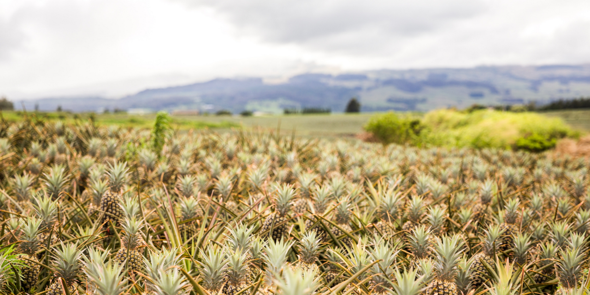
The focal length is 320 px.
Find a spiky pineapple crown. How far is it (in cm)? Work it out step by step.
Pixel: (447, 257)
Endpoints: (444, 280), (451, 237)
Size in pixels = sqrt((451 - 444)^2 + (280 - 237)^2) = 44 px
Physical size: about 17.0 cm
Distance from the camera = focal length * physical size / size in pixels = 320 * 17.0 / 44 = 123.6 cm
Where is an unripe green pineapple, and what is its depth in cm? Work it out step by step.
Pixel: (30, 252)
Endpoints: (28, 290), (31, 217)
Size in pixels = sqrt((31 - 28)^2 + (290 - 217)^2) = 73 px
Physical size: about 32.2 cm
Distance from the camera = focal length * physical size / size in pixels = 320 * 32.2 / 73 = 141.2 cm
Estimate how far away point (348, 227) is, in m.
1.721
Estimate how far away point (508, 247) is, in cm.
171.3
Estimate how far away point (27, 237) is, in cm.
145.3
